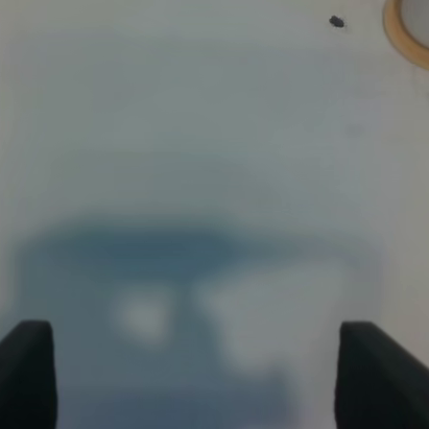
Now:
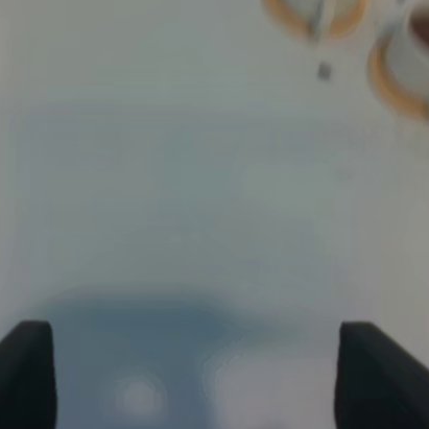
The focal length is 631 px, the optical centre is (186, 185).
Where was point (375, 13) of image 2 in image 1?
out of view
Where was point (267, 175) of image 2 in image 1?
[276, 133]
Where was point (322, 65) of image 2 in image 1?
[333, 12]
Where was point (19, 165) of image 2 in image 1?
[17, 122]
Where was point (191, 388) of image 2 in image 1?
[196, 352]
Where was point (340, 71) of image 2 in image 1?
[354, 22]
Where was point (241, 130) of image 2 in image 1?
[249, 86]
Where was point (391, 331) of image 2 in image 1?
[402, 294]
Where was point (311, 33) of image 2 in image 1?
out of view
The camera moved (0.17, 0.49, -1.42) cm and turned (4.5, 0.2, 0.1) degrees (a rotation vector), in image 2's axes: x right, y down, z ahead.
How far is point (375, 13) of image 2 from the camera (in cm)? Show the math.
Same point in image 1: out of view, so can't triangulate
Depth by eye ≈ 47.0 cm
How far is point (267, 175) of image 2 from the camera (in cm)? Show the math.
Same point in image 1: (276, 133)
Lens distortion: small
Corrected for the turn = (276, 133) rotated by (-4.5, -0.2, -0.1) degrees = (273, 183)
Disparity in y = 183 - 175 = 8 px, too small to triangulate
Depth by eye ≈ 39.8 cm
